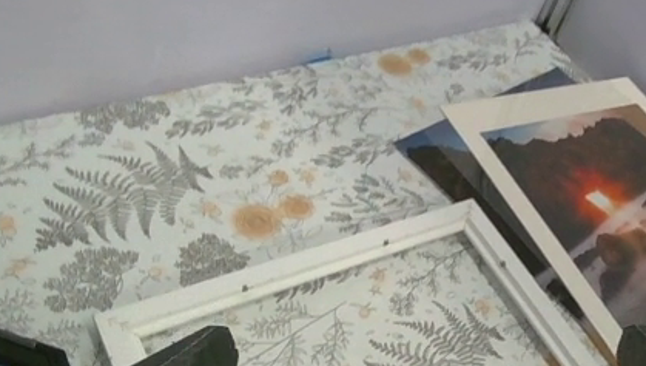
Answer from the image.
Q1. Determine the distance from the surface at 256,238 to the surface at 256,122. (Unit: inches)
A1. 5.7

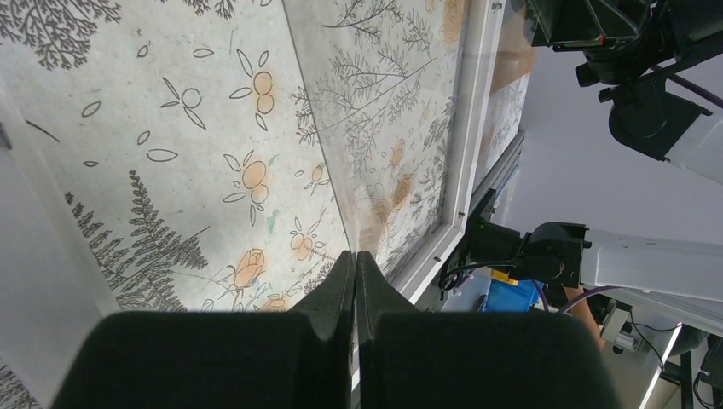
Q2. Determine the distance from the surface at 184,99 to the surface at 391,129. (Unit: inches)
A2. 5.9

